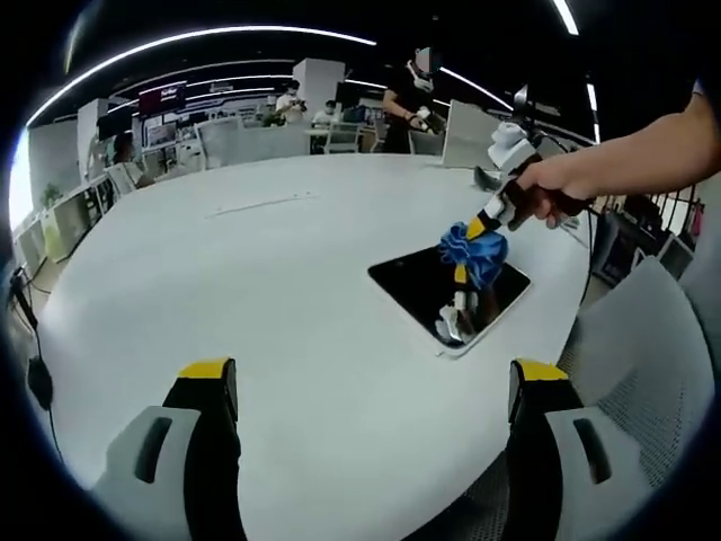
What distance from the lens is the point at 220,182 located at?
29.87 inches

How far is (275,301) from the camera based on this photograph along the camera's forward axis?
0.891 ft

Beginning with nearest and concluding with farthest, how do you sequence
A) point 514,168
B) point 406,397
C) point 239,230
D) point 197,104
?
point 406,397 < point 514,168 < point 239,230 < point 197,104

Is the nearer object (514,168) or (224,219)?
(514,168)

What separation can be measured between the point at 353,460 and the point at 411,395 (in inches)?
3.11

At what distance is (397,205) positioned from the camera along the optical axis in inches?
22.71

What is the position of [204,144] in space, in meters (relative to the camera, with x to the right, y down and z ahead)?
(-1.137, -0.858, 1.181)

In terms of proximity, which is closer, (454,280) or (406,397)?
(406,397)

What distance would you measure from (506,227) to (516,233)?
0.035m

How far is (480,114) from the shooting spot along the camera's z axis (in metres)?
1.037

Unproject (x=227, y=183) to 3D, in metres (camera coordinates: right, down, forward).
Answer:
(-0.536, -0.324, 0.738)

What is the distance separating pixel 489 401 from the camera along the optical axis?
0.181 m

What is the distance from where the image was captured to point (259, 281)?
0.299m

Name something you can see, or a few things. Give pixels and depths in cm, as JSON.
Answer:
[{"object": "cloth", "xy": [473, 250], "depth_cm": 34.4}]

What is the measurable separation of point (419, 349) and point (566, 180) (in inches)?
11.36

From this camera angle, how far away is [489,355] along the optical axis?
0.743 feet

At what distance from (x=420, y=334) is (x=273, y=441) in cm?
18.1

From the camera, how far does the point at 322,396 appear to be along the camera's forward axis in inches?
7.20
